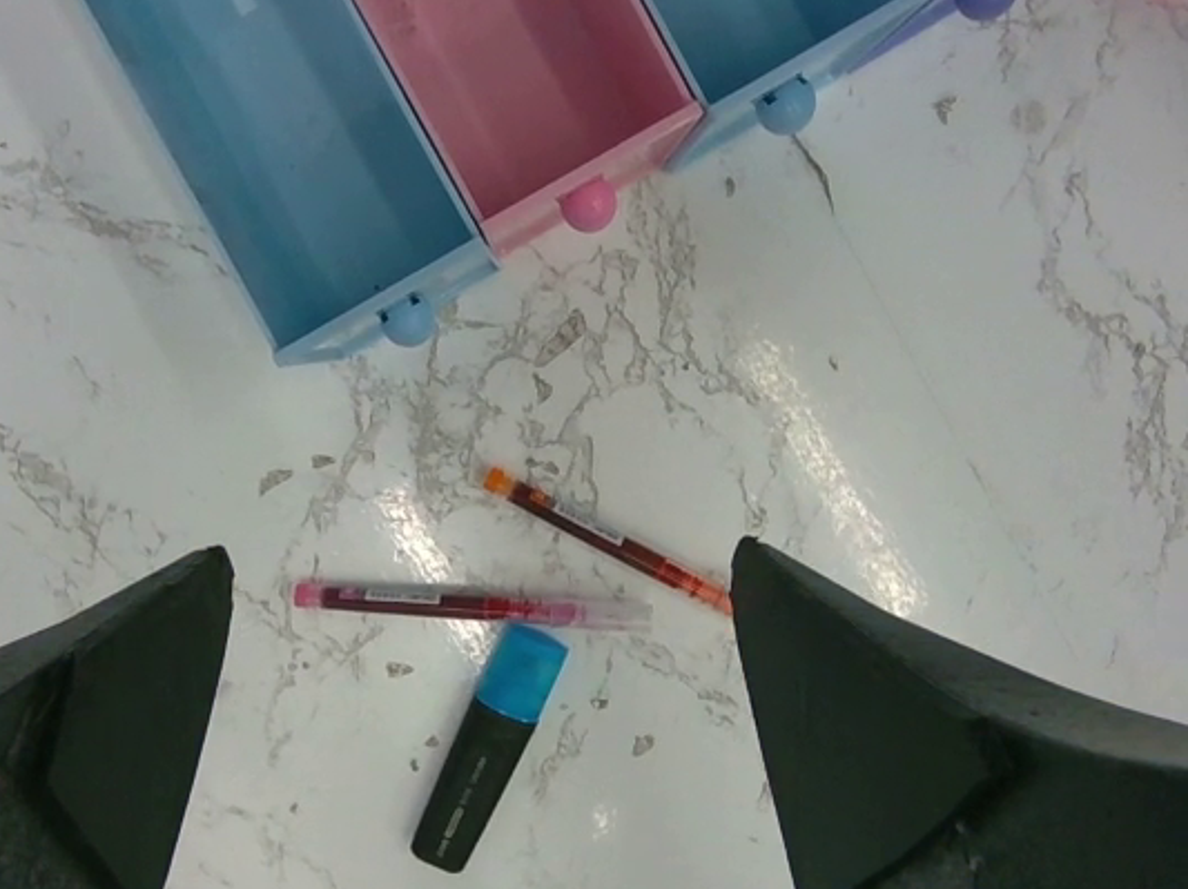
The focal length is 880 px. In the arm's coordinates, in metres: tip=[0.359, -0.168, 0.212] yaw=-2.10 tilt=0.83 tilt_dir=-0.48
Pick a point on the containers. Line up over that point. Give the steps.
Containers: at (498, 50)
Going straight down, the gripper lands at: (514, 474)
Gap right in the picture ≈ -0.005 m
Gap up in the picture ≈ 0.161 m
Picture right, in the arm's axes = (cos(yaw), sin(yaw)) = (cos(-2.10), sin(-2.10)) = (-0.505, -0.863)
Picture up, in the arm's axes = (-sin(yaw), cos(yaw)) = (0.863, -0.505)
Move = gap right × picture right + gap up × picture up = -0.005 × (-0.505, -0.863) + 0.161 × (0.863, -0.505) = (0.141, -0.077) m
Goal = tip + move = (0.359, -0.168) + (0.141, -0.077) = (0.500, -0.245) m
Distance to move = √(0.141² + (-0.077)²) = 0.161 m
Lined up before the move (within 0.02 m)? 0.161 ≥ 0.02, so no
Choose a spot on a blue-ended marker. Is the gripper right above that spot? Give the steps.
Blue-ended marker: at (489, 751)
Going straight down, the gripper lands at: (514, 474)
Gap right in the picture ≈ -0.010 m
Gap up in the picture ≈ -0.109 m
Picture right, in the arm's axes = (cos(yaw), sin(yaw)) = (cos(-2.10), sin(-2.10)) = (-0.505, -0.863)
Picture up, in the arm's axes = (-sin(yaw), cos(yaw)) = (0.863, -0.505)
Move = gap right × picture right + gap up × picture up = -0.010 × (-0.505, -0.863) + (-0.109) × (0.863, -0.505) = (-0.089, 0.064) m
Goal = tip + move = (0.359, -0.168) + (-0.089, 0.064) = (0.270, -0.104) m
Distance to move = √((-0.089)² + 0.064²) = 0.110 m
Lined up (within 0.02 m)? 0.110 ≥ 0.02, so no
